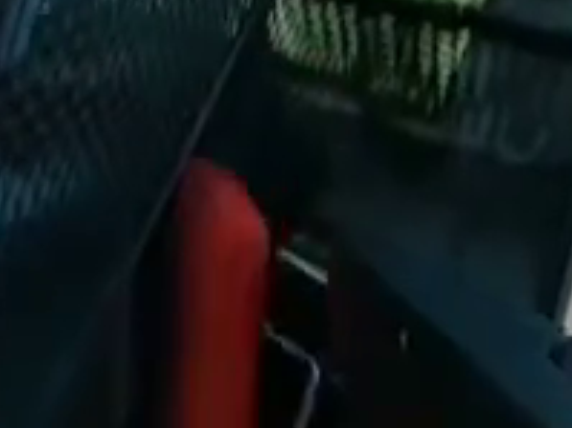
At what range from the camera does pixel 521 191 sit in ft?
0.537

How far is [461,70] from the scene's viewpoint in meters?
0.164

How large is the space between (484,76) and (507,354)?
9.6cm

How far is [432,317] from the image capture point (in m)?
0.082

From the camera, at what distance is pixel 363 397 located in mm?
97

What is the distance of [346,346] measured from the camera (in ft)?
0.330

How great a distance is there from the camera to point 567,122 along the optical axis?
0.162 meters

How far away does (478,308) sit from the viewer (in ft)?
0.276

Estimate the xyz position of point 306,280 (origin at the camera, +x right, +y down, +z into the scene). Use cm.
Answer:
(0.3, 1.0, 15.6)

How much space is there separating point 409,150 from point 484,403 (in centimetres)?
10.2

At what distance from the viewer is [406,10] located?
159 millimetres

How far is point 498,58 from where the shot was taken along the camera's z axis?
16.1cm

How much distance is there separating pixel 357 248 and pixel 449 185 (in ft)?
0.230

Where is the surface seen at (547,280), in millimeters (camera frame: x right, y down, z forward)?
(40, 10, 155)

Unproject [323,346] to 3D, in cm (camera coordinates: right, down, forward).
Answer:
(0.5, 2.0, 15.1)
